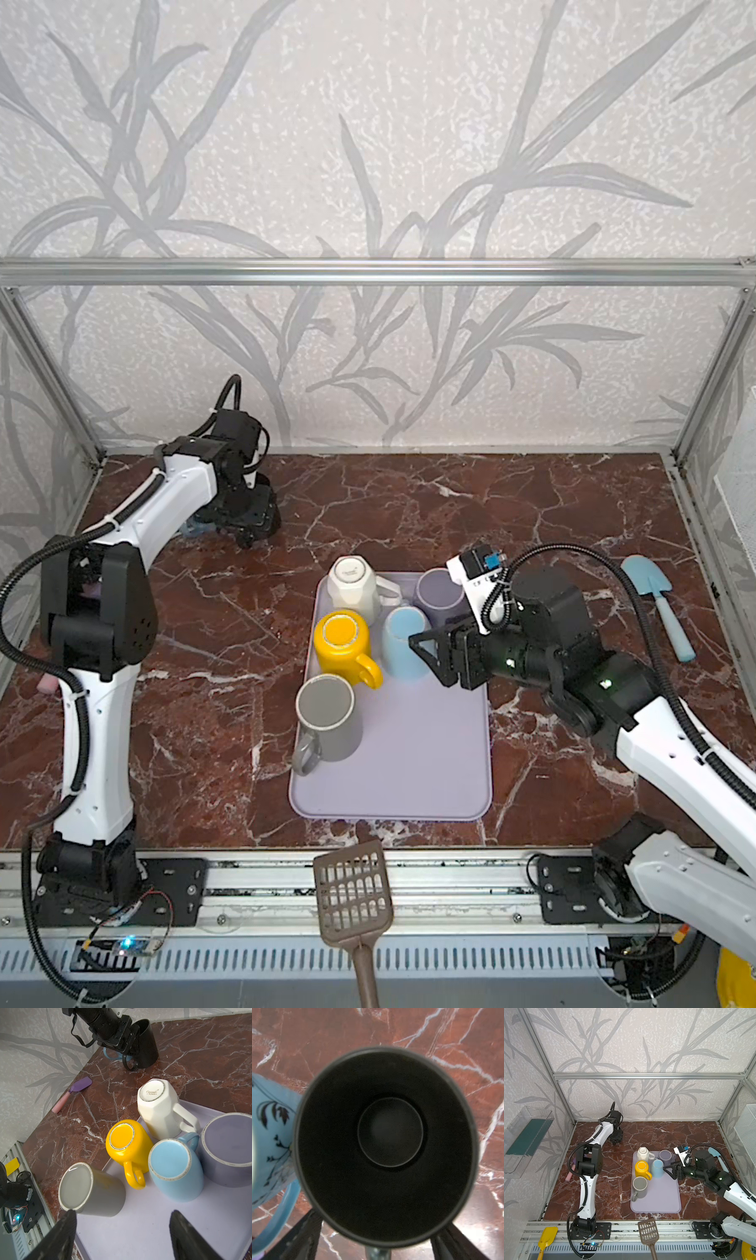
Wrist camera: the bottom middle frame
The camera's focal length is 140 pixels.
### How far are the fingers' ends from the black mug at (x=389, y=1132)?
I estimate 7.7 centimetres.

